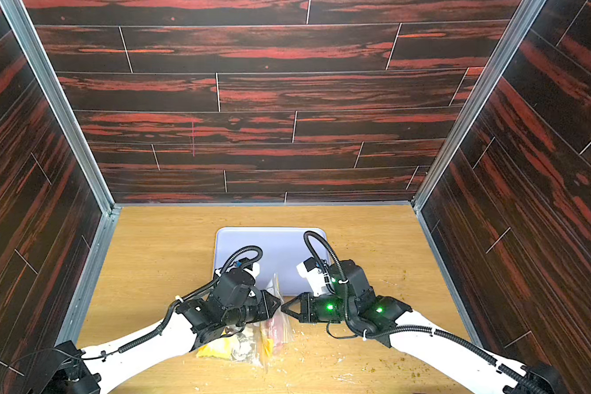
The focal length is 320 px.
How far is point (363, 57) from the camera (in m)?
0.830
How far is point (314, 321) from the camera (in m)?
0.691
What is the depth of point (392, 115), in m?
0.960
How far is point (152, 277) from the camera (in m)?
1.031
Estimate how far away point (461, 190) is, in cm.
100.9
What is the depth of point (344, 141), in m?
1.025
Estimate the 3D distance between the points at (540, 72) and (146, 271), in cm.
113.8
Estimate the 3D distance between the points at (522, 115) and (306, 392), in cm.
85.9
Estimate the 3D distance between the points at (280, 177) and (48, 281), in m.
0.795
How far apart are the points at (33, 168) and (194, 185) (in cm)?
49.2
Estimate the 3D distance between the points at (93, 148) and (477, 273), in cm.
124.9
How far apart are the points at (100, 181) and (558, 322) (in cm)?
132.8
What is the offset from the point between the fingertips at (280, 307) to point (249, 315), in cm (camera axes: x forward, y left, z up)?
-10.1, 7.7, 0.6
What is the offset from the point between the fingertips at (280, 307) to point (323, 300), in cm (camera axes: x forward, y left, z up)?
-9.2, -8.3, 3.7
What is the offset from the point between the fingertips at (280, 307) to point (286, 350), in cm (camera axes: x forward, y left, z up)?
9.0, -2.5, -13.5
